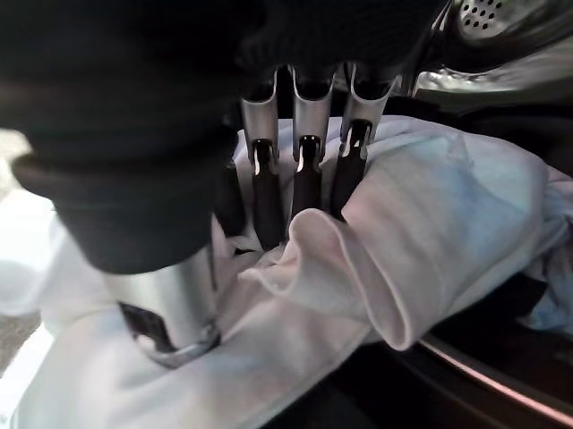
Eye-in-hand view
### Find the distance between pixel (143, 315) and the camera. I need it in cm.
around 7.3 centimeters

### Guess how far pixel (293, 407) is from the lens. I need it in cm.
around 7.8 centimeters

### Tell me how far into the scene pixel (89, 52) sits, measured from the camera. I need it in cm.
around 3.7 centimeters

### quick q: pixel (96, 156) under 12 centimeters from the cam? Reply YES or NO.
YES

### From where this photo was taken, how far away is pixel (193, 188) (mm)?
around 57 millimeters

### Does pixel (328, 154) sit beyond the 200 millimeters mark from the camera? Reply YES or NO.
NO

